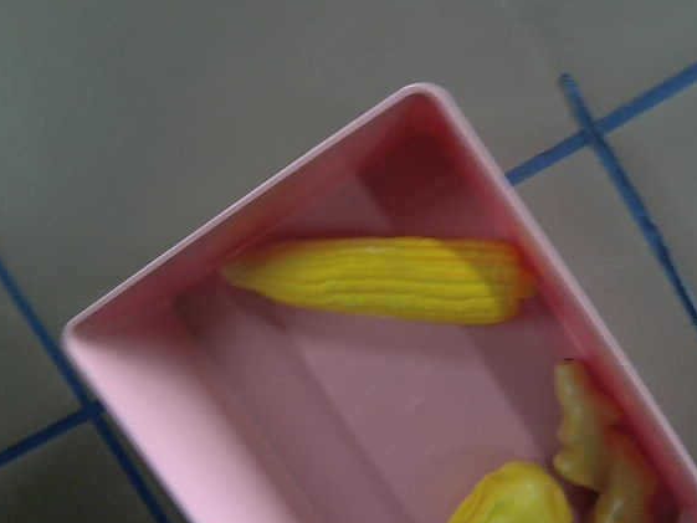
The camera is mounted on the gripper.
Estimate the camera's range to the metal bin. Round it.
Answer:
no metal bin in this image
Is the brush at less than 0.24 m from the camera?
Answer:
can't see any brush
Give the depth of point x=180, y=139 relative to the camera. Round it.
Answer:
0.39 m
